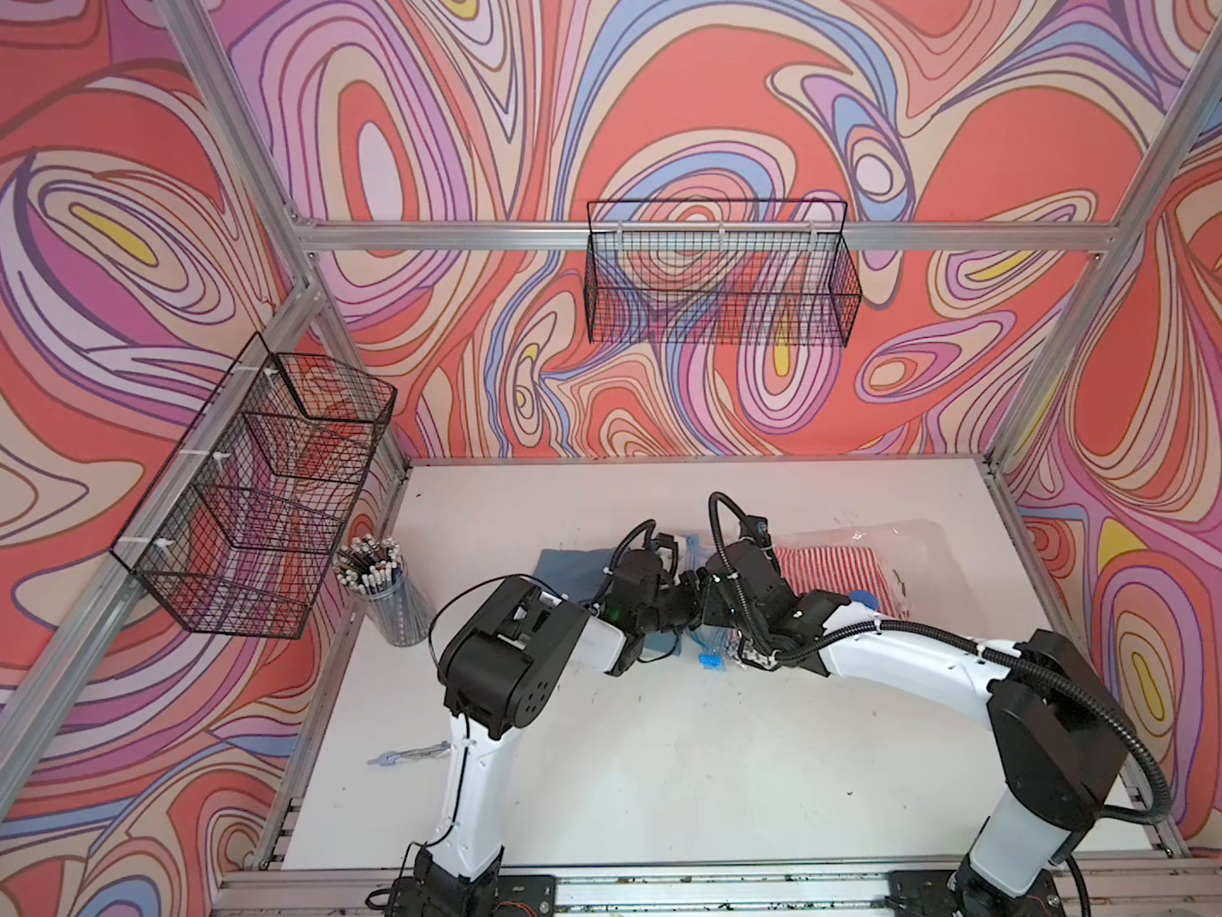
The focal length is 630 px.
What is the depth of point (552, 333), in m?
1.056
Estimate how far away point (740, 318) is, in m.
1.040
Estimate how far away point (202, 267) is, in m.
0.750
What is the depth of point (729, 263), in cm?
97.9
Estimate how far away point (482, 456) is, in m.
1.259
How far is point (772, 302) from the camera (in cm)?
103.1
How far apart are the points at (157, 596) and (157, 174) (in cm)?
46.2
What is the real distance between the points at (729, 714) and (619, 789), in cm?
18.7
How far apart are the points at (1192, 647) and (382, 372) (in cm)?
128.3
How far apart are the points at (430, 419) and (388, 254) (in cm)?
32.2
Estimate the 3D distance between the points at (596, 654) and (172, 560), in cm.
46.1
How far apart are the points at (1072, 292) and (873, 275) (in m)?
0.320
